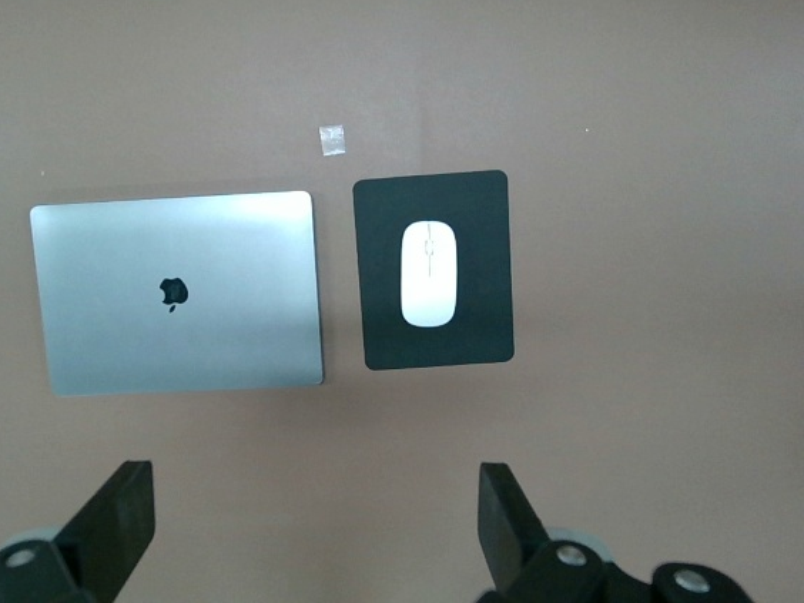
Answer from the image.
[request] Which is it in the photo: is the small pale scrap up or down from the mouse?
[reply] up
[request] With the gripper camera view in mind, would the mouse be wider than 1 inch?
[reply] yep
